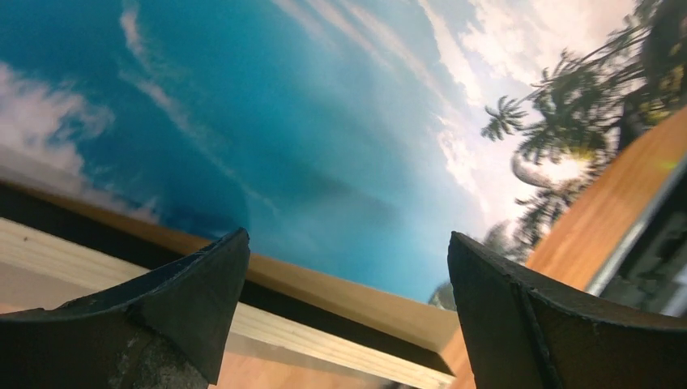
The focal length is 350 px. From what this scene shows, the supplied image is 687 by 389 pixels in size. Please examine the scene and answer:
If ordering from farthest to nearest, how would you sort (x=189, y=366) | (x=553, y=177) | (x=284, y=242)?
1. (x=553, y=177)
2. (x=284, y=242)
3. (x=189, y=366)

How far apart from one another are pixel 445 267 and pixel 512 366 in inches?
4.62

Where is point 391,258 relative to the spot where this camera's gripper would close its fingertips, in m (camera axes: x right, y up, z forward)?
(0.024, -0.016, 0.042)

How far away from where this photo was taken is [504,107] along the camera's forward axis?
6.65 inches

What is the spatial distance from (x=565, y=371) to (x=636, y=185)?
0.24 metres

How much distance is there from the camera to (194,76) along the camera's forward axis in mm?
129

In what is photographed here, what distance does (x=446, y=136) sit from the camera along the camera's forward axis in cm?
17.3

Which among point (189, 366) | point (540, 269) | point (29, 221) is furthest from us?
point (540, 269)

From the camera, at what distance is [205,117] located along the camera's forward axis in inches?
5.32

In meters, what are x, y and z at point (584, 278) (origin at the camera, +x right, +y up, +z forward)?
(0.181, -0.062, 0.267)

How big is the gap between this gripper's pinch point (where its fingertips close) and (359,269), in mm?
43

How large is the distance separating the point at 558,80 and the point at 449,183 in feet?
0.24

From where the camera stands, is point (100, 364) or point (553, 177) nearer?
point (100, 364)

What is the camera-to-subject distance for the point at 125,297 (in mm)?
78

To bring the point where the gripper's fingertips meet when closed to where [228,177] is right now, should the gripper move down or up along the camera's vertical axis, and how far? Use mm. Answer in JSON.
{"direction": "up", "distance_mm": 26}

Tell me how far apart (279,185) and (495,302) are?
0.10 m

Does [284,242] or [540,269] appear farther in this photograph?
[540,269]

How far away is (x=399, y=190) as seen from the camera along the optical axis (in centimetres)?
17.7

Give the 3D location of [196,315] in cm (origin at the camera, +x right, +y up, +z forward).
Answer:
(-4.3, -3.3, 9.9)

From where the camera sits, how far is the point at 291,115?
0.477ft

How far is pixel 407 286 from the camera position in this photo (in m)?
0.20

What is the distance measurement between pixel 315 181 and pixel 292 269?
0.05 metres

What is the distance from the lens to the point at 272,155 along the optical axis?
0.489 feet

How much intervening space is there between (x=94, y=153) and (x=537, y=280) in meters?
0.15

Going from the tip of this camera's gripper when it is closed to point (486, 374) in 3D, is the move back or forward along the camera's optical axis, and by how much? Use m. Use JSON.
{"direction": "back", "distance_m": 0.042}

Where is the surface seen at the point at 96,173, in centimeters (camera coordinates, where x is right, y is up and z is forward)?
(-9.5, 0.9, 12.9)

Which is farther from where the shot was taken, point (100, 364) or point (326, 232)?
point (326, 232)
